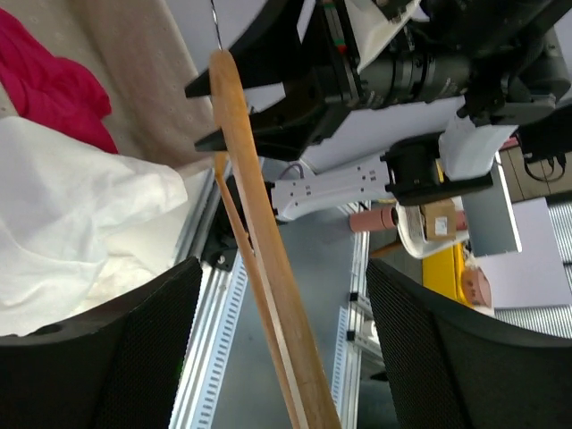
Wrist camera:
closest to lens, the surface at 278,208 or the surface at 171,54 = the surface at 171,54
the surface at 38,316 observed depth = 0.352 m
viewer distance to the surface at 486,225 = 0.948 m
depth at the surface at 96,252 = 0.373 m
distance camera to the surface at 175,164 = 0.552 m
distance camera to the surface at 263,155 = 0.275 m
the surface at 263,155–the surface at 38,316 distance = 0.289 m
